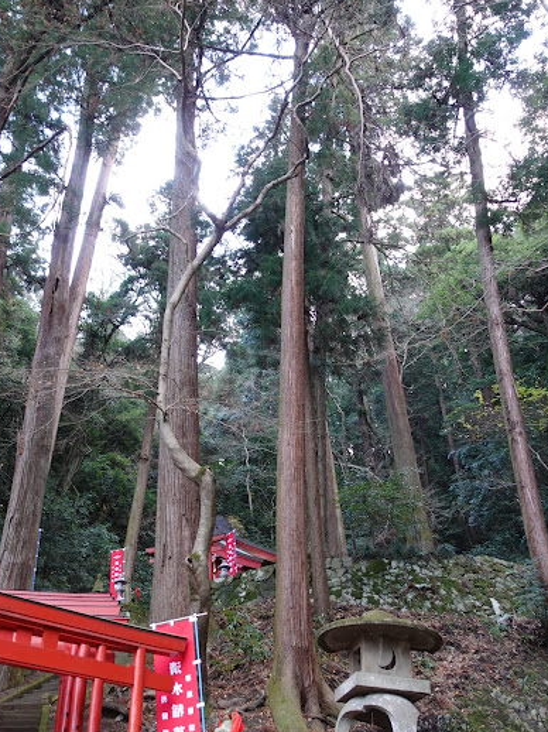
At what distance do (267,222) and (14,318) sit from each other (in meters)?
8.62

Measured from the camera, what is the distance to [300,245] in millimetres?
8260

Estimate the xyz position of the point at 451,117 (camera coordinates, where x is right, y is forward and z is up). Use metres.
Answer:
(3.32, 11.03, 4.66)

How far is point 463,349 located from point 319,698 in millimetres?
10420

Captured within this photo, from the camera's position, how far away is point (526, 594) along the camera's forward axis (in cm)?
871

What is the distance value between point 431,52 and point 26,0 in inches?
271

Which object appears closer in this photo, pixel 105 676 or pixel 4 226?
pixel 105 676

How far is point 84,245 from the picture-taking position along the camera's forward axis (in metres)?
13.0

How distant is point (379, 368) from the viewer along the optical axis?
43.2 ft

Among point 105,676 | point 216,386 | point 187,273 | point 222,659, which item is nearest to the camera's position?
point 105,676

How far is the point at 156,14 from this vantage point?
27.4 ft

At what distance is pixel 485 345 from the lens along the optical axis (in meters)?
13.8

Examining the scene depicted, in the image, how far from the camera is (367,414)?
60.1 feet

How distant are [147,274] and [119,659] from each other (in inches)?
338

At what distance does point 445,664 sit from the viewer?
8013 mm

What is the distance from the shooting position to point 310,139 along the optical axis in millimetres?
9940

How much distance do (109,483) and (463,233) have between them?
1311cm

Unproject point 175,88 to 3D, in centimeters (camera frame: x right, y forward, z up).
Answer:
(-163, 956, 461)

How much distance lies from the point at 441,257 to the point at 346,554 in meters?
6.75

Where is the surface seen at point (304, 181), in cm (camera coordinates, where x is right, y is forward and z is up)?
(47, 898, 285)

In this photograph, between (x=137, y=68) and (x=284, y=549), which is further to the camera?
(x=137, y=68)

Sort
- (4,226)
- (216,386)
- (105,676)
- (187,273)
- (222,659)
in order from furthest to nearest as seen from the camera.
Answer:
(216,386) > (4,226) > (222,659) > (187,273) > (105,676)

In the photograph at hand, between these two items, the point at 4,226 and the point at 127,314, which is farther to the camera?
the point at 127,314
